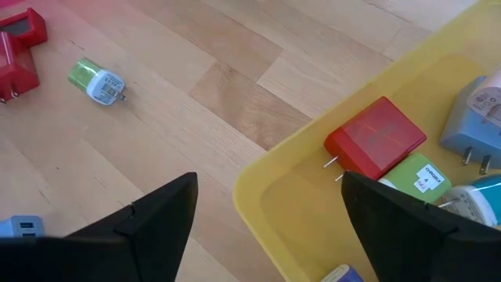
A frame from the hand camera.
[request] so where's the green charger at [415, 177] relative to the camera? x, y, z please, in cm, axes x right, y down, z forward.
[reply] (11.1, 2.4, 16.9)
